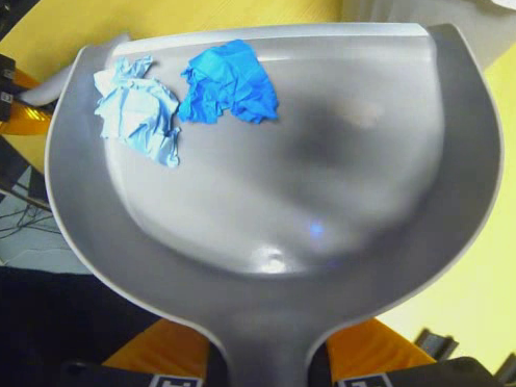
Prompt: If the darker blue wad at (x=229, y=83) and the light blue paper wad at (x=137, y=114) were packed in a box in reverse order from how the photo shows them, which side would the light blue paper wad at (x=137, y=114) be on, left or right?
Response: right

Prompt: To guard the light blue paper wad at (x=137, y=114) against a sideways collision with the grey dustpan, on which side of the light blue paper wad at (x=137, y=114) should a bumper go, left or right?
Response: right

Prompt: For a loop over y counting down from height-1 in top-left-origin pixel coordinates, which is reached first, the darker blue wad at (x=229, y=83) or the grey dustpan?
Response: the grey dustpan

